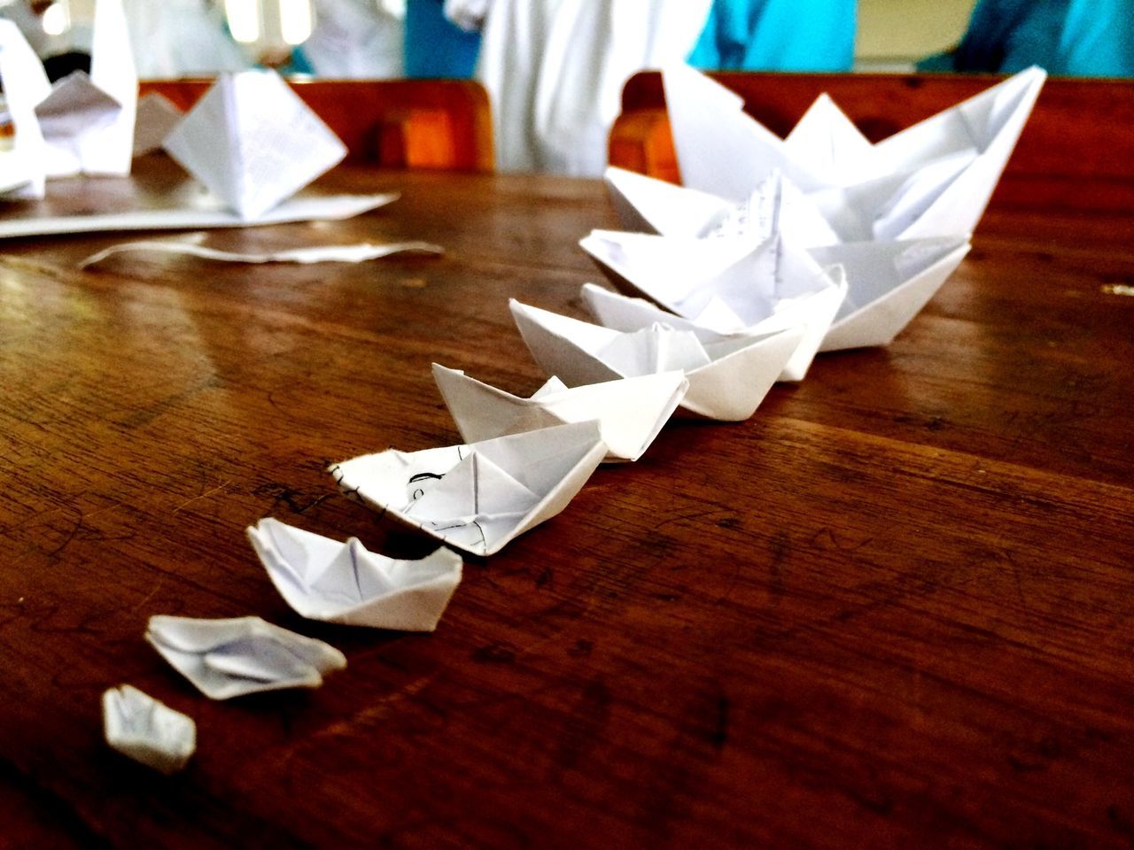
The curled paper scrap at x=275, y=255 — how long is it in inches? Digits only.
7.7

